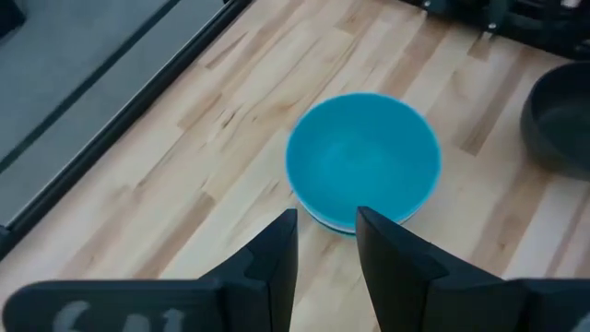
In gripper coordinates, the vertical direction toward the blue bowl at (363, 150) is down.
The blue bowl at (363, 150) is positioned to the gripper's right.
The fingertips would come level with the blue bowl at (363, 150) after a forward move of 23.6 cm.
